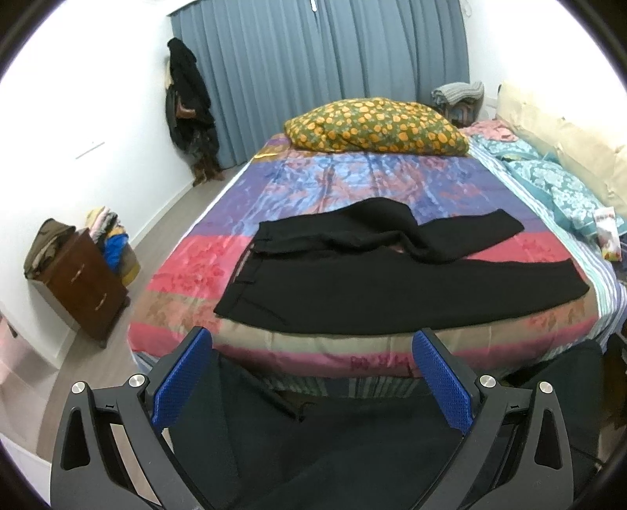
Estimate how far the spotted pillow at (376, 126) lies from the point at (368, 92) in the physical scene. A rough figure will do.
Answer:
A string stretched from the point at (368, 92) to the spotted pillow at (376, 126) would measure 1466 mm.
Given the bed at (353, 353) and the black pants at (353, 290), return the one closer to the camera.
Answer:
Out of the bed at (353, 353) and the black pants at (353, 290), closest to the camera is the bed.
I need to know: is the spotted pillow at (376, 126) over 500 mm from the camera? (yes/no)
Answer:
yes
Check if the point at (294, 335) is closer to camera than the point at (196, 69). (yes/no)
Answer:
yes
